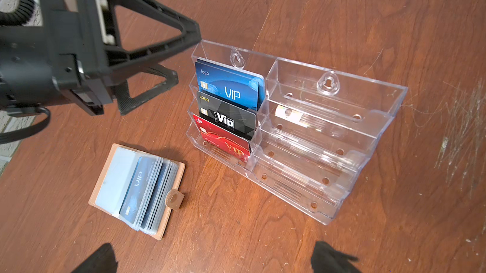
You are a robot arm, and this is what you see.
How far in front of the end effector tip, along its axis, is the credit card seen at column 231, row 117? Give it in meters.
0.157 meters.

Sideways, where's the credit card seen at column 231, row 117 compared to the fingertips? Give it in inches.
Right: 0.7 inches.

